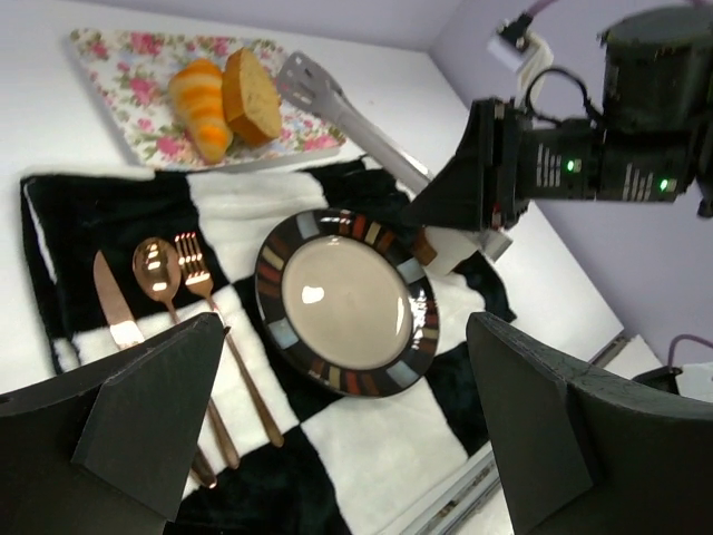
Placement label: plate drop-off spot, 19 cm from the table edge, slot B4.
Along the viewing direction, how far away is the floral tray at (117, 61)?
It's about 50.2 cm away.
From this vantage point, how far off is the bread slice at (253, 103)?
The depth is 50.6 cm.
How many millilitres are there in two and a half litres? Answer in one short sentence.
There are 2,500 millilitres in two and a half litres.
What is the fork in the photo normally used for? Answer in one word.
Eating
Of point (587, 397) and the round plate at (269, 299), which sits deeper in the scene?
That's the round plate at (269, 299).
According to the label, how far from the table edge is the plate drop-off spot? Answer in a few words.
19 cm
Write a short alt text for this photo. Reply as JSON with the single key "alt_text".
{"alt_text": "A robot arm reaches over a table set with a dark-rimmed plate, copper-toned cutlery and bread on a floral tray."}
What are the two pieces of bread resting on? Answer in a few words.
A flower-patterned tray
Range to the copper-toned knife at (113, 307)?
35.6 cm, roughly.
